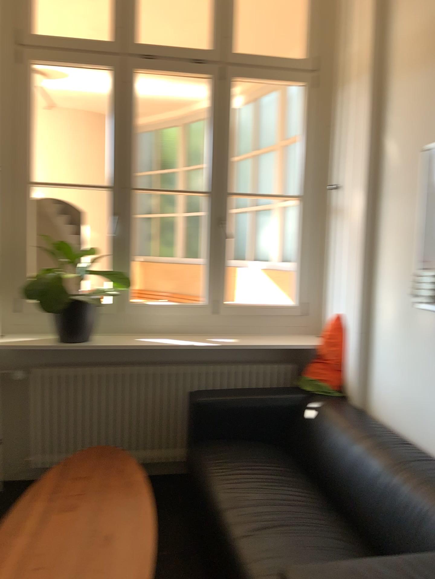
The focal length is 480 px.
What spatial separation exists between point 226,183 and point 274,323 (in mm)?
982

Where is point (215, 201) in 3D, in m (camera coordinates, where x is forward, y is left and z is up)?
(3.09, 0.02, 0.55)

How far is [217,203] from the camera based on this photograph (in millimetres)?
3082

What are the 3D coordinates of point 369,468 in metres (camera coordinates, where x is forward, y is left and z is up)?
(1.91, -0.60, -0.72)

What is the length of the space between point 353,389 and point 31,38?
9.13 ft

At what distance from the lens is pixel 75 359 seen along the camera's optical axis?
115 inches

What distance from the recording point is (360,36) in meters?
2.67

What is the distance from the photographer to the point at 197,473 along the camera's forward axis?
230 cm

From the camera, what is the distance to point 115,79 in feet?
9.84

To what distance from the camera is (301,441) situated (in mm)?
2537

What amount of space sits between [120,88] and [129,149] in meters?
0.37

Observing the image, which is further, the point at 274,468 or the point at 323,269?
the point at 323,269

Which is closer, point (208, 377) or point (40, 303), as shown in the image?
point (40, 303)

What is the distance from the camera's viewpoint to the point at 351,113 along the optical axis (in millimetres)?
2799

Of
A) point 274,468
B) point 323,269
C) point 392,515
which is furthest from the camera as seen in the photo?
point 323,269

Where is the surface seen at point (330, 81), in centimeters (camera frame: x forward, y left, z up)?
(315, -73, 135)

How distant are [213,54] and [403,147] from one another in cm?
144

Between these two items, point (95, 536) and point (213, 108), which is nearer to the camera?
point (95, 536)

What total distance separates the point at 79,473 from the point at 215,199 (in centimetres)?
177

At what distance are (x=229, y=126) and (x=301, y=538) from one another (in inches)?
93.5

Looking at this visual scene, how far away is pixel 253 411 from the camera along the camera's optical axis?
2.64 metres

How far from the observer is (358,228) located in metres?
2.69

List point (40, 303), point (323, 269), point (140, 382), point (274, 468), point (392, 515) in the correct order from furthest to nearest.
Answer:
point (323, 269) → point (140, 382) → point (40, 303) → point (274, 468) → point (392, 515)
